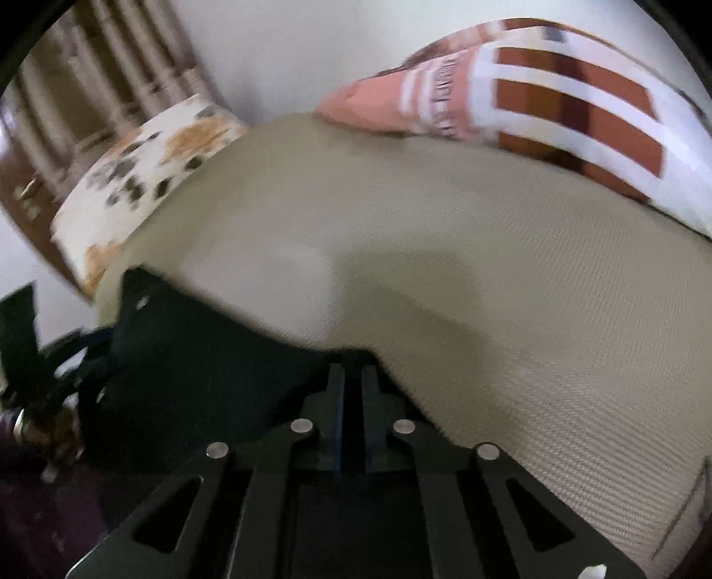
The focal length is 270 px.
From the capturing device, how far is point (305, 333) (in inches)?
6.85

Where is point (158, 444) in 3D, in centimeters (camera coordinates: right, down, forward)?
(-13.5, 9.5, 13.2)

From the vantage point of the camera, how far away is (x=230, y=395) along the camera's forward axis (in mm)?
139

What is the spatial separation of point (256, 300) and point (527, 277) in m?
0.198

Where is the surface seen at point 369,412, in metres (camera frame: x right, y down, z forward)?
(0.004, 0.036, 0.087)

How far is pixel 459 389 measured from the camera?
12.7cm

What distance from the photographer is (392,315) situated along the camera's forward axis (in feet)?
0.537

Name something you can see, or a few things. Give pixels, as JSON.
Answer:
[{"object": "striped curtain", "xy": [134, 76]}]

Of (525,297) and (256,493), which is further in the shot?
(525,297)

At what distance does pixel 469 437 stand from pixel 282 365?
10.7 cm

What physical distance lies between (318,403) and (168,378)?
13.5 centimetres

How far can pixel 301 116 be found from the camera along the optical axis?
1.779ft

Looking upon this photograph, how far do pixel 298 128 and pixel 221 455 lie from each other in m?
0.584

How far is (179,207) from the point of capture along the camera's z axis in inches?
16.63

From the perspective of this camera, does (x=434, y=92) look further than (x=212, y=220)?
No

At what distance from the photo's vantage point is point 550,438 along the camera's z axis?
0.097 m

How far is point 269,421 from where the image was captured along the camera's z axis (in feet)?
0.413
